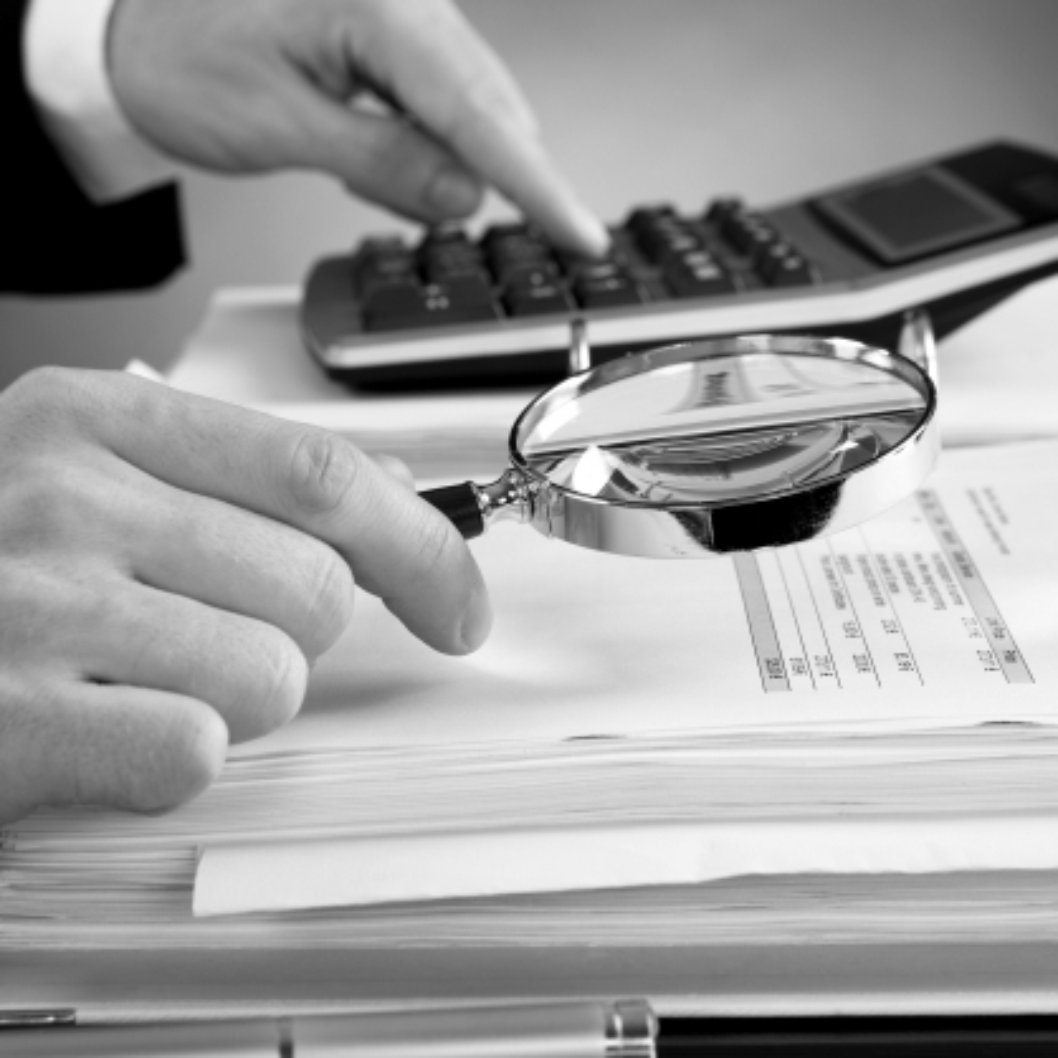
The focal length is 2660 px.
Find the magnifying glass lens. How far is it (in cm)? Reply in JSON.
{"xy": [722, 426], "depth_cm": 52.1}
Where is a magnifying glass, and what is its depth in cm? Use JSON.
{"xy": [715, 444], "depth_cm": 51.4}
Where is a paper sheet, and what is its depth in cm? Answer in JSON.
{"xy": [995, 603], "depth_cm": 50.3}
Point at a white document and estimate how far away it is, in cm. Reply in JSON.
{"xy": [801, 856], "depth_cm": 45.1}
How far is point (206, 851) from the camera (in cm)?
46.2
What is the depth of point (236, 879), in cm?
45.7
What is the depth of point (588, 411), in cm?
52.8
